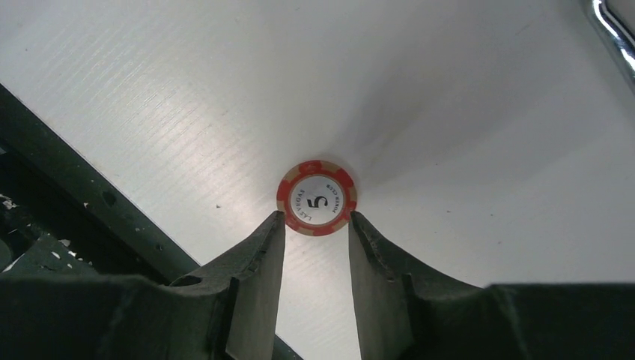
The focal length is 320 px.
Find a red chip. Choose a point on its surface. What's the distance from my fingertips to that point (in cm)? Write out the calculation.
Where the fingertips would meet: at (316, 217), depth ≈ 14.9 cm
Red chip: at (316, 196), depth ≈ 15.6 cm
Ahead = object depth - fingertip depth = 15.6 - 14.9 = 0.7 cm
Right of the fingertips ≈ 0.0 cm
Down from the fingertips ≈ -0.9 cm
Total distance = sqrt(ahead^2 + right^2 + down^2) = sqrt(0.7^2 + 0.0^2 + (-0.9)^2) = 1.1 cm
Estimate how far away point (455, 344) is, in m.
0.044
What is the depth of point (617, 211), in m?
0.174
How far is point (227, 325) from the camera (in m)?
0.054
